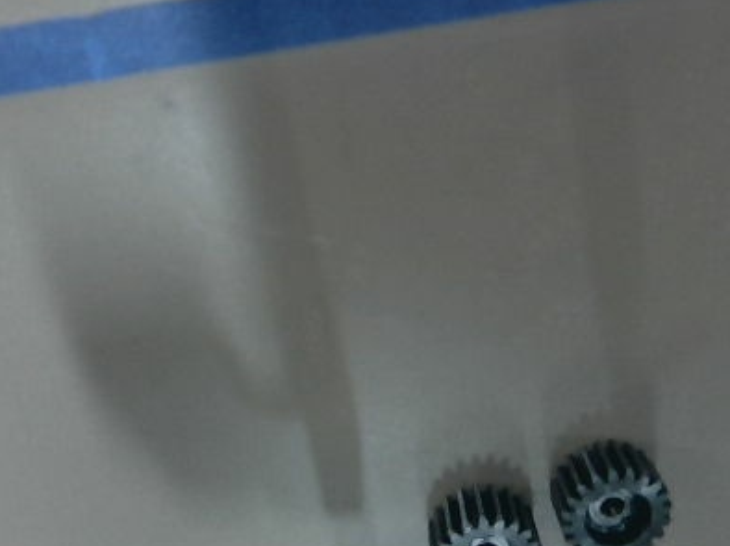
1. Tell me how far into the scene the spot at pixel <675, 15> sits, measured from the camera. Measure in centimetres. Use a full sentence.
The spot at pixel <675, 15> has a depth from the camera of 13.9 cm.
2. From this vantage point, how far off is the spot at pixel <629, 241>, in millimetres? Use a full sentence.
The spot at pixel <629, 241> appears at a camera distance of 152 mm.
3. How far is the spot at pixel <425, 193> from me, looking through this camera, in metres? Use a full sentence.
The depth of the spot at pixel <425, 193> is 0.148 m.
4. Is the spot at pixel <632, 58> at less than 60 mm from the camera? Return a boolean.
false
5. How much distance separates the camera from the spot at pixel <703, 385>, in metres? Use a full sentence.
The depth of the spot at pixel <703, 385> is 0.162 m.
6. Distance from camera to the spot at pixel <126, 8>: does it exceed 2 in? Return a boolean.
true
